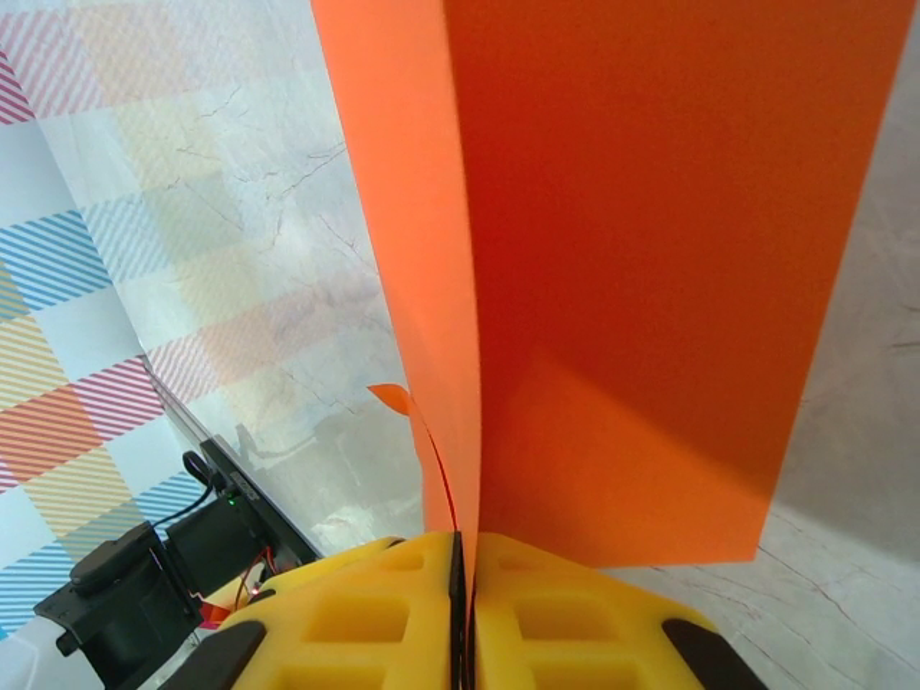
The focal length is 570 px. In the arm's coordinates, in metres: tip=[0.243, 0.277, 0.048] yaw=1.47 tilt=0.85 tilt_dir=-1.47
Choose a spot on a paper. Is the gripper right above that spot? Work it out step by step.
Paper: at (647, 259)
Going straight down, the gripper lands at: (540, 497)
Error right in the image: about 0.008 m
Error up in the image: about 0.049 m
Image right, in the arm's axes = (cos(yaw), sin(yaw)) = (cos(1.47), sin(1.47)) = (0.101, 0.995)
Image up, in the arm's axes = (-sin(yaw), cos(yaw)) = (-0.995, 0.101)
Move = error right * image right + error up * image up = 0.008 * (0.101, 0.995) + 0.049 * (-0.995, 0.101) = (-0.048, 0.013) m
Target = tip + move = (0.243, 0.277) + (-0.048, 0.013) = (0.195, 0.290) m
Distance to move = sqrt((-0.048)^2 + 0.013^2) = 0.050 m
Lined up (within 0.02 m)? 0.050 >= 0.02, so no
